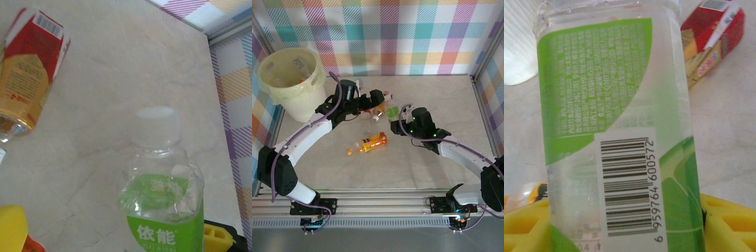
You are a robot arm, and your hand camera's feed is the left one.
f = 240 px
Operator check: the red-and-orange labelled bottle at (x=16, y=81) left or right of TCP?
Left
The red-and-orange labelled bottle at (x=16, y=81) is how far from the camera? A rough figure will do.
About 10 inches
